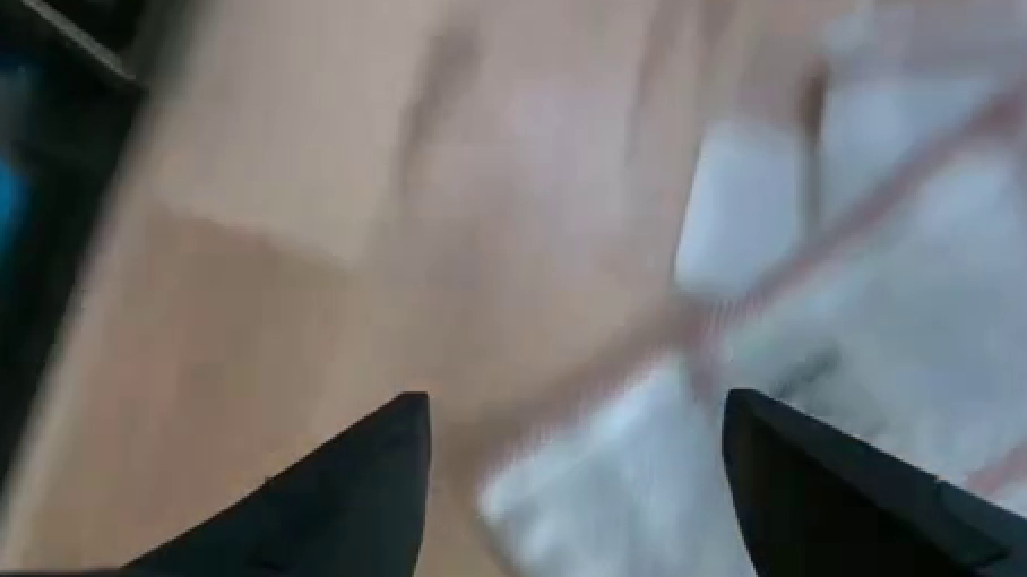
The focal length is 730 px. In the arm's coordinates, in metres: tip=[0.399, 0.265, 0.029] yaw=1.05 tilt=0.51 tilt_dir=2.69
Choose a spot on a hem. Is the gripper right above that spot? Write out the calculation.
Hem: at (629, 467)
Where the gripper would land: (574, 421)
Error right in the image ~ 0.010 m
Error up in the image ~ -0.008 m
Image right, in the arm's axes = (cos(yaw), sin(yaw)) = (cos(1.05), sin(1.05)) = (0.498, 0.867)
Image up, in the arm's axes = (-sin(yaw), cos(yaw)) = (-0.867, 0.498)
Move = error right * image right + error up * image up = 0.010 * (0.498, 0.867) + (-0.008) * (-0.867, 0.498) = (0.012, 0.005) m
Goal = tip + move = (0.399, 0.265) + (0.012, 0.005) = (0.411, 0.270) m
Length of the move = sqrt(0.012**2 + 0.005**2) = 0.013 m
Lined up (within 0.02 m)? 0.013 < 0.02, so yes
